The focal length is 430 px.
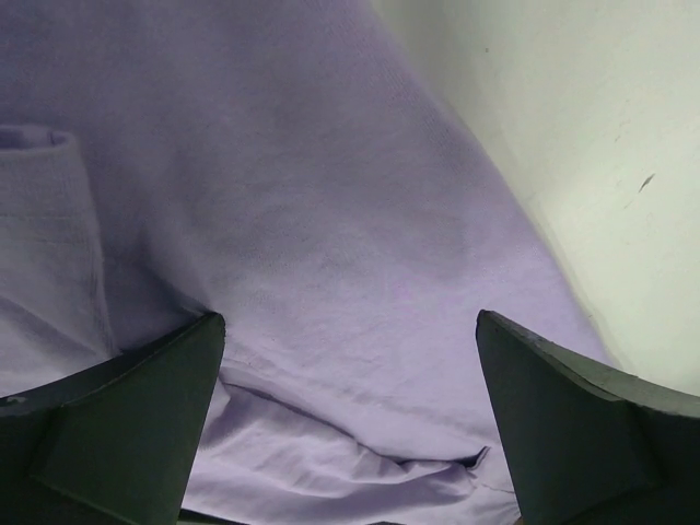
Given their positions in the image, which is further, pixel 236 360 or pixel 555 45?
pixel 236 360

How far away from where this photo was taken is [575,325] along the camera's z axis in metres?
0.209

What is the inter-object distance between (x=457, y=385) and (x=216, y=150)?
17.1cm

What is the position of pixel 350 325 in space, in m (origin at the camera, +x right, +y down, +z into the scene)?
(-0.001, 0.021, 0.162)

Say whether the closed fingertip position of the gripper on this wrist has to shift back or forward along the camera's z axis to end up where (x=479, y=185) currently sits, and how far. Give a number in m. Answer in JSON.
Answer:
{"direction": "back", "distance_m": 0.021}

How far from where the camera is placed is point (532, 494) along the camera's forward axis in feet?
0.336

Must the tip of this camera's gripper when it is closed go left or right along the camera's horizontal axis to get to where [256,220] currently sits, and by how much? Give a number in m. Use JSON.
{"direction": "left", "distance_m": 0.026}

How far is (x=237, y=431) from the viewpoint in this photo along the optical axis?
7.24 inches

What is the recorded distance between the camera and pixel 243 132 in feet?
0.332

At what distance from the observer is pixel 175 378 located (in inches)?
4.29

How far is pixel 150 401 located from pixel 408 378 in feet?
0.428

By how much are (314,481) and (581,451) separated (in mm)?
206

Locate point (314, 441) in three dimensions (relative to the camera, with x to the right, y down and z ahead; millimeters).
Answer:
(-20, 87, 218)

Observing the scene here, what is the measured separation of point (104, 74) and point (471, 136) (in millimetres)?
87

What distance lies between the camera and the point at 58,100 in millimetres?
86

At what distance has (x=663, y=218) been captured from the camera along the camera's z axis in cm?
16.6

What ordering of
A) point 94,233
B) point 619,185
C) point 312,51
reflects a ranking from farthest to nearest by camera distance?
point 619,185
point 94,233
point 312,51

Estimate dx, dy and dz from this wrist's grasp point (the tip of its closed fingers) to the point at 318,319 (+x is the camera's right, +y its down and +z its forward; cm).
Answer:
(-1.1, 0.1, 0.6)

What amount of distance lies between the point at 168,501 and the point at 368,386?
105mm

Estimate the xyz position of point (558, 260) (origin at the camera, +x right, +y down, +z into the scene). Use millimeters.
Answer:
(80, -3, 167)

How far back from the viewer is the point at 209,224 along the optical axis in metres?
0.121

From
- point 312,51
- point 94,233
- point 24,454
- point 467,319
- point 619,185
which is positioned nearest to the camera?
point 24,454

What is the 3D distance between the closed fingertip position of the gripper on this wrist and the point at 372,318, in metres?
0.017

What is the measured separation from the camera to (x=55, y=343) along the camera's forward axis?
12.9cm

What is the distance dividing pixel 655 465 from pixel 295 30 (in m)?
0.096

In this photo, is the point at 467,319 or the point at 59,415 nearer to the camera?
the point at 59,415

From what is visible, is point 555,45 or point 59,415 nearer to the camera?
point 59,415
